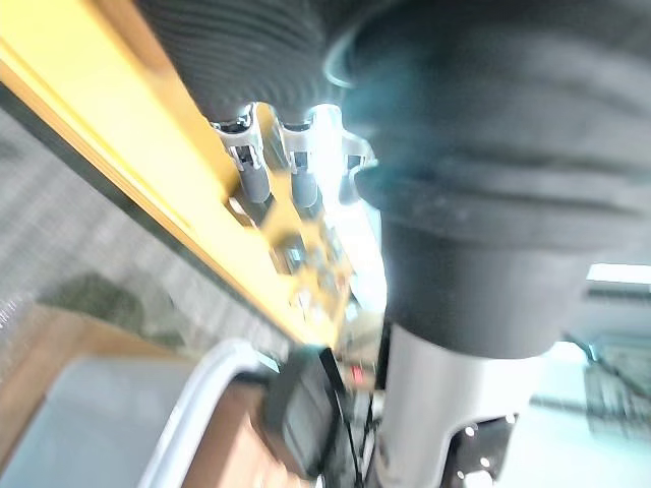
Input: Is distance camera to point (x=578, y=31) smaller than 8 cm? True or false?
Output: true
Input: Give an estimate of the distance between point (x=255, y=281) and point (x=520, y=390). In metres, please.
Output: 0.744 m
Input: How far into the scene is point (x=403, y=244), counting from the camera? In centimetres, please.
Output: 7.2 cm
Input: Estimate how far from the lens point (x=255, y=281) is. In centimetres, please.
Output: 77.5 cm
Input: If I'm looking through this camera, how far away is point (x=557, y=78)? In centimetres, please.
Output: 4.3 cm
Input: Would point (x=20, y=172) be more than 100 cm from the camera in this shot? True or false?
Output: false
